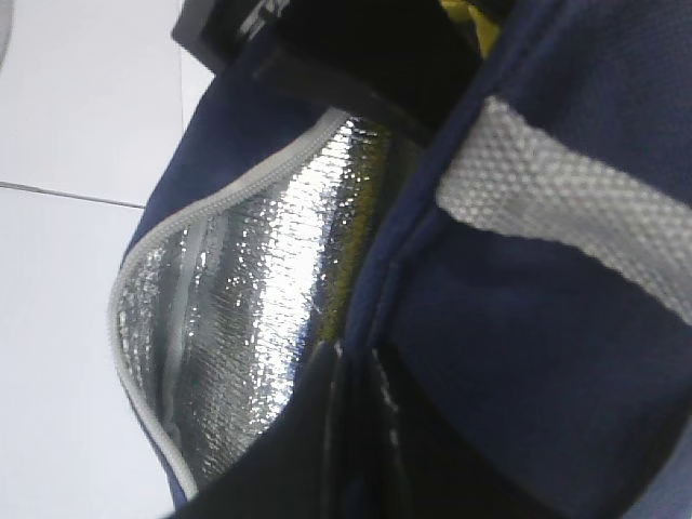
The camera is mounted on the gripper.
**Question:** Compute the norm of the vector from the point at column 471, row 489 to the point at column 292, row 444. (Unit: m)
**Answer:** 0.026

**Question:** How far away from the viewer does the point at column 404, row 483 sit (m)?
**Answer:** 0.068

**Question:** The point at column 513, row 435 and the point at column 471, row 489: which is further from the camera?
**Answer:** point at column 513, row 435

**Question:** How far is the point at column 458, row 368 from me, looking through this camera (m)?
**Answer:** 0.117

